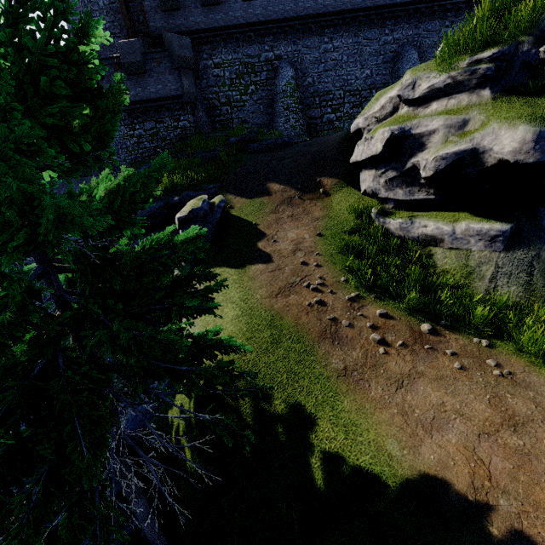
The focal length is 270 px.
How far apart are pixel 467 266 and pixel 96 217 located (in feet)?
33.7

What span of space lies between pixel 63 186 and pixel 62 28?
17.0 m

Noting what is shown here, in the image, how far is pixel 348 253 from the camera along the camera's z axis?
1108cm

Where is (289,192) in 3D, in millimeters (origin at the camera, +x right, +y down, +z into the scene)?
(973, -4440, 15195)

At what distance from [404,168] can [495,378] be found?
7.12m

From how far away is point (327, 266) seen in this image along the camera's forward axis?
10500mm

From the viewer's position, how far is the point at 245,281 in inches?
401

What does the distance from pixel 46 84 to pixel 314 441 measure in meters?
7.21

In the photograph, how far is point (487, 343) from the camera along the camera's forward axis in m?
7.36

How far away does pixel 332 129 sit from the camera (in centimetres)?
2462

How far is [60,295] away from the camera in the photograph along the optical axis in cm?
433

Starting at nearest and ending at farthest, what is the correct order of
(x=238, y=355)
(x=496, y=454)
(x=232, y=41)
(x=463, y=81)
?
(x=496, y=454) < (x=238, y=355) < (x=463, y=81) < (x=232, y=41)

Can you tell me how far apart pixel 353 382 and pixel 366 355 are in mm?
945

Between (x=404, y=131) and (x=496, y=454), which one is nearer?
(x=496, y=454)

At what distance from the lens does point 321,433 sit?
5.83m

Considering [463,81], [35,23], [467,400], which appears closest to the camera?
[35,23]

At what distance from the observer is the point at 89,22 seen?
10.6 feet

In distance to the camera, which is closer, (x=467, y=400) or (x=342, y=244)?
(x=467, y=400)

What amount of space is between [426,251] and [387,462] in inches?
298

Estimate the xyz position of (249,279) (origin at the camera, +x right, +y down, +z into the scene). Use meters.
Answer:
(-0.85, 0.27, 10.22)

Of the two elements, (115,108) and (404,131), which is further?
(404,131)

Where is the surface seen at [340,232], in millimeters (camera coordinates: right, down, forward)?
(2843, -1699, 11445)

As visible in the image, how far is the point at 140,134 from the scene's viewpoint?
21328mm
